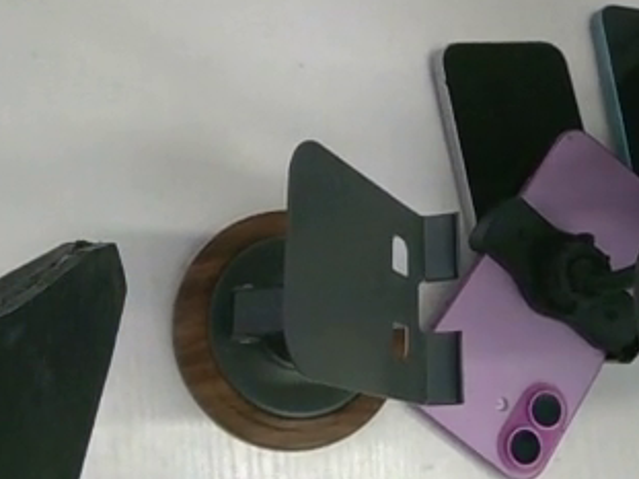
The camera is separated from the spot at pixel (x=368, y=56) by 16 in.
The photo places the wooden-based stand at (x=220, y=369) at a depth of 13 in.
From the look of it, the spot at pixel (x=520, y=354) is 15 in from the camera.
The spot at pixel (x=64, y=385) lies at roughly 5 in from the camera.
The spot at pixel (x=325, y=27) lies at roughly 16 in from the camera.
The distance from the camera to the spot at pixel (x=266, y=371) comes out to 14 in.
